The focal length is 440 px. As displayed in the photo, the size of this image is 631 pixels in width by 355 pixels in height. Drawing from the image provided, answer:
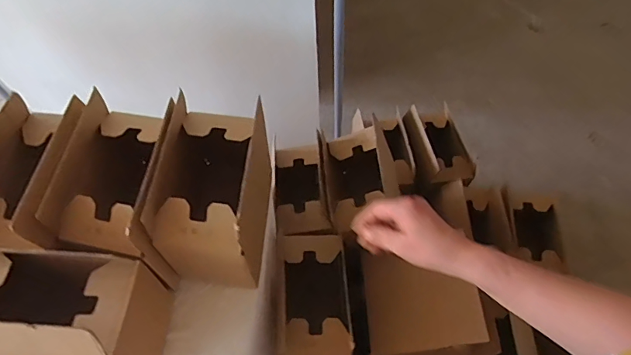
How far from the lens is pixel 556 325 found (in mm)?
420

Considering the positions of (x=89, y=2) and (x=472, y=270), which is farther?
(x=89, y=2)

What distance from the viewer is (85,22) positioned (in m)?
0.840

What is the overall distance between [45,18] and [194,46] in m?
0.276

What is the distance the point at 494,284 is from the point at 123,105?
86.2cm

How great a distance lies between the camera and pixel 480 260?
440 millimetres

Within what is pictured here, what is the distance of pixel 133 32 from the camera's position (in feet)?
2.851

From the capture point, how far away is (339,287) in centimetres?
81.6

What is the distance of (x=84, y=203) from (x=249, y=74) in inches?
18.81

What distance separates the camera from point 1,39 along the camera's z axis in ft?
2.915

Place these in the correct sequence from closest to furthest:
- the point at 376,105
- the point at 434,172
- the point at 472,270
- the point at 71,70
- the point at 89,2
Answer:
the point at 472,270, the point at 89,2, the point at 71,70, the point at 434,172, the point at 376,105

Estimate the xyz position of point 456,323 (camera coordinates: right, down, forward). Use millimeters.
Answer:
(264, 274, 824)

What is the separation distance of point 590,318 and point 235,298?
512 mm

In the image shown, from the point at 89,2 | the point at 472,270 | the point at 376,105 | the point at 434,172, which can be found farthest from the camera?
the point at 376,105

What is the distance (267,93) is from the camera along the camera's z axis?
1.001 metres

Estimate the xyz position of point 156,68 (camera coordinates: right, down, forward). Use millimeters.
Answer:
(-340, -233, 939)

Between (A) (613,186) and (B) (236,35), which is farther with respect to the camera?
(A) (613,186)

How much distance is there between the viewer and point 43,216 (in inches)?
22.57

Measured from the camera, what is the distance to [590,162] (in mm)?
1595

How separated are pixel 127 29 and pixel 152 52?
6.4cm

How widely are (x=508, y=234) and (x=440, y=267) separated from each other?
26.88 inches

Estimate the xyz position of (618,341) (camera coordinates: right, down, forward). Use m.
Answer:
(0.266, 0.144, 0.385)
